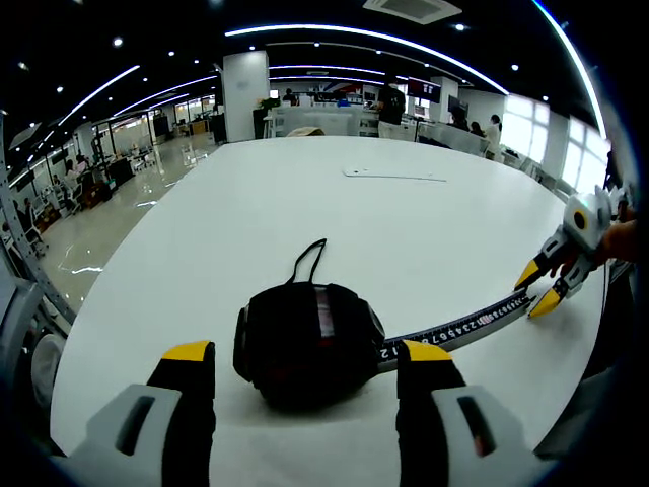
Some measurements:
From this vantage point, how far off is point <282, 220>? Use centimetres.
That's 31.3cm.

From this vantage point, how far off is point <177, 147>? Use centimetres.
That's 433.3cm.

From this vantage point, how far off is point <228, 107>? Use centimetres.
That's 419.8cm.

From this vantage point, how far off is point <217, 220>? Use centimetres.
That's 31.7cm.

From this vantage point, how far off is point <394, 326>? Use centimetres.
That's 17.6cm.

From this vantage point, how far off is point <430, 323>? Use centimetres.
That's 17.5cm.

